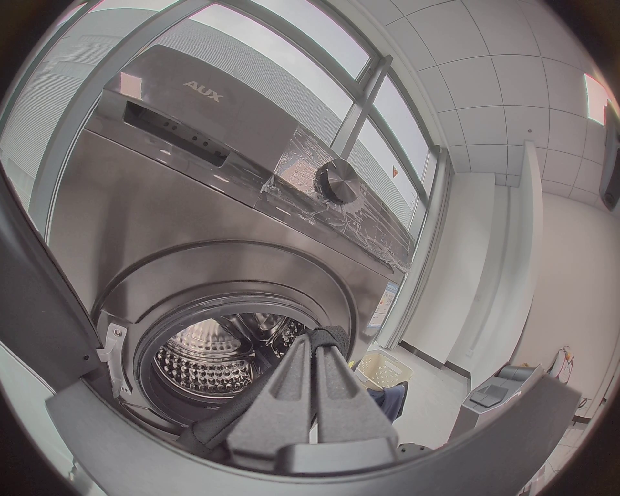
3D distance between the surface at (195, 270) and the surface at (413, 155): 91.1 inches
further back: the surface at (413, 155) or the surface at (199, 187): the surface at (413, 155)
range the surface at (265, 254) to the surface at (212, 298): 3.1 inches
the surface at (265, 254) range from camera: 7.5 inches
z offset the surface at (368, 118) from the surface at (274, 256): 37.7 inches
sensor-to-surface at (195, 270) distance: 6.0 inches
